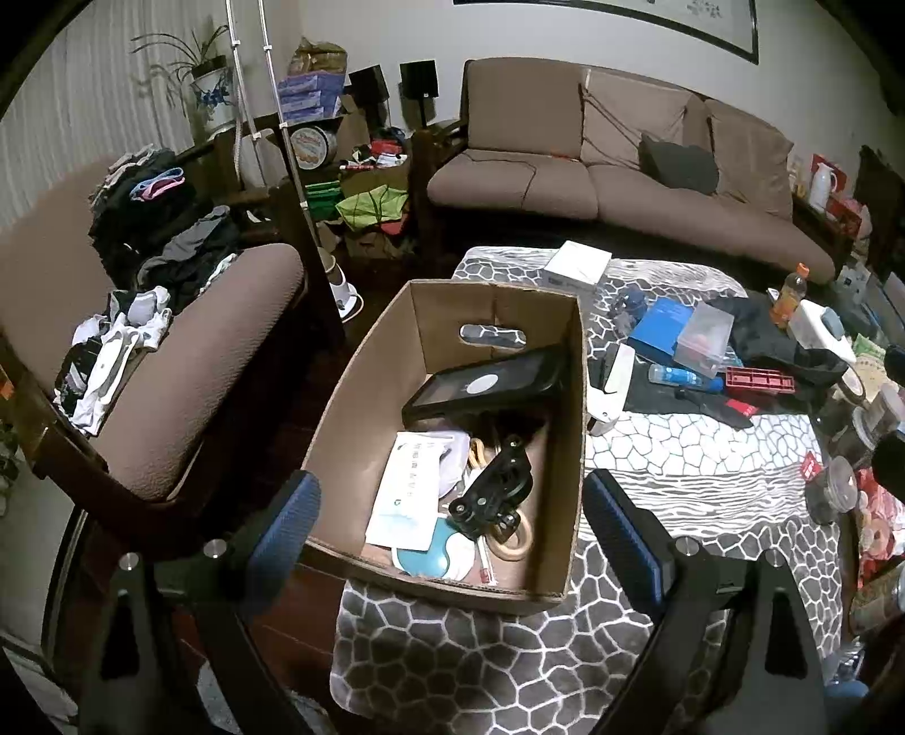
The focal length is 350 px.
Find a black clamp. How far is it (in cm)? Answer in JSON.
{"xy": [497, 491], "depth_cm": 30.6}
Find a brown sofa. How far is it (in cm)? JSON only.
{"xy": [623, 186], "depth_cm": 106.4}
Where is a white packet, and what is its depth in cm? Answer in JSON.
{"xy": [407, 491], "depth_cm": 33.5}
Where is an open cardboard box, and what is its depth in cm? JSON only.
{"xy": [362, 390], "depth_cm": 31.2}
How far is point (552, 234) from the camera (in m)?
1.174
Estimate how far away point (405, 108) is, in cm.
150.9
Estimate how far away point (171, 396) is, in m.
0.505
